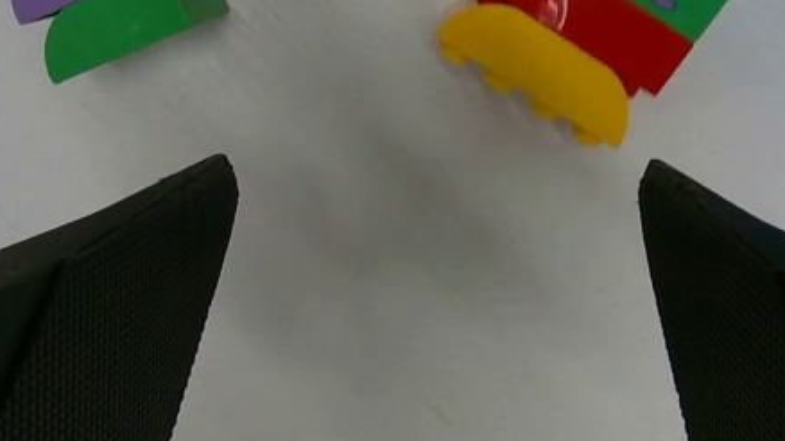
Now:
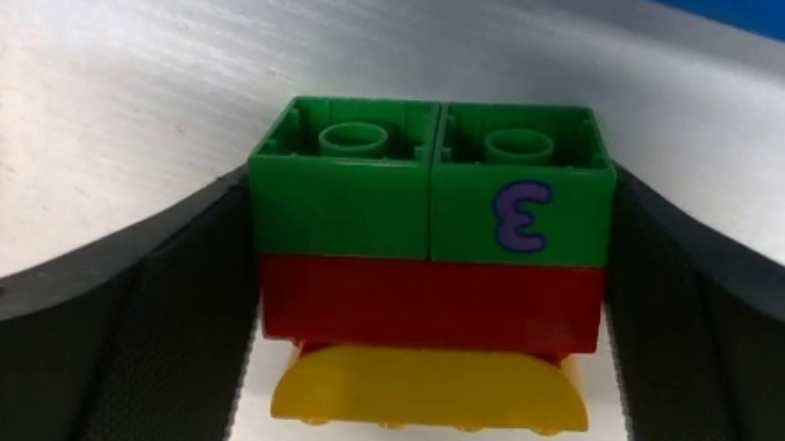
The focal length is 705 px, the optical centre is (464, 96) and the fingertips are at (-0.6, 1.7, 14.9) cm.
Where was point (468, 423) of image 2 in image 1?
[551, 103]
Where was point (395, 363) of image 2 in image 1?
[535, 33]
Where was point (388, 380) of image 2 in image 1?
[524, 42]
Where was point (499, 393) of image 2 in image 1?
[583, 87]
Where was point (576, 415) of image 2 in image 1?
[618, 132]
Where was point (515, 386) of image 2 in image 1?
[597, 93]
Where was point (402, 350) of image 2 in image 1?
[545, 26]
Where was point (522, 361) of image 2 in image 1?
[612, 78]
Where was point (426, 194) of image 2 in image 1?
out of view
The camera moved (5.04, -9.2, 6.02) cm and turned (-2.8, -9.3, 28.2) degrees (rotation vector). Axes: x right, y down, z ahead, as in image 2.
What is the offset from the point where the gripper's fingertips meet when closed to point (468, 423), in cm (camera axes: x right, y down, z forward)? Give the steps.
Match in image 1: (551, 103)
Lens distortion: small
Corrected for the turn = (551, 103) rotated by (2.8, 9.3, -28.2) degrees = (650, -2)
Shift in y = -2 − 423 = -425 px
Pixels from centre = -2 − 96 = -98 px
Depth = (focal length × move down − pixels from centre × move ahead) ÷ shift = (705 × (-9.2) − (-98) × 6.02) ÷ (-425) = (-6486 − (-589.96)) ÷ (-425) = -5896.04 ÷ (-425) = 13.9 cm
Right of the camera = (x − centre x) × depth ÷ focal length = (468 − 464) × 13.9 ÷ 705 = 0.1 cm
Down from the camera = (y − centre y) × depth ÷ focal length = (423 − 96) × 13.9 ÷ 705 = 6.4 cm
From the fingertips = (right, down, depth) − fingertips = (0.1, 6.4, 13.9) − (-0.6, 1.7, 14.9) = (0.7, 4.7, -1.0) cm
Between the fingers? no
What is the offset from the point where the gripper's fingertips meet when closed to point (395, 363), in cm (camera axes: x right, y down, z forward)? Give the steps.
Match in image 1: (535, 33)
Lens distortion: small
Corrected for the turn = (535, 33) rotated by (2.8, 9.3, -28.2) degrees = (601, -58)
Shift in y = -58 − 363 = -421 px
Pixels from centre = -58 − 96 = -154 px
Depth = (focal length × move down − pixels from centre × move ahead) ÷ shift = (705 × (-9.2) − (-154) × 6.02) ÷ (-421) = (-6486 − (-927.08)) ÷ (-421) = -5558.92 ÷ (-421) = 13.2 cm
Right of the camera = (x − centre x) × depth ÷ focal length = (395 − 464) × 13.2 ÷ 705 = -1.3 cm
Down from the camera = (y − centre y) × depth ÷ focal length = (363 − 96) × 13.2 ÷ 705 = 5.0 cm
From the fingertips = (right, down, depth) − fingertips = (-1.3, 5.0, 13.2) − (-0.6, 1.7, 14.9) = (-0.7, 3.3, -1.7) cm
Between the fingers? maybe
